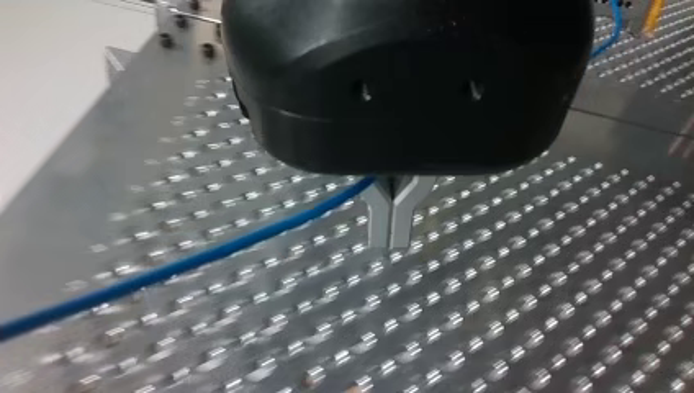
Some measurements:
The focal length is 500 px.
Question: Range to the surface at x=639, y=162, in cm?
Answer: around 36.1 cm

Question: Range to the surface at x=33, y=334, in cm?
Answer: around 19.0 cm

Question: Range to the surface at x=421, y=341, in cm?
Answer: around 22.2 cm

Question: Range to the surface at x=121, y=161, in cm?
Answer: around 26.1 cm

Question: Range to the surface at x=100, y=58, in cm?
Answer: around 33.9 cm

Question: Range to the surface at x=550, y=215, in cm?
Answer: around 30.1 cm

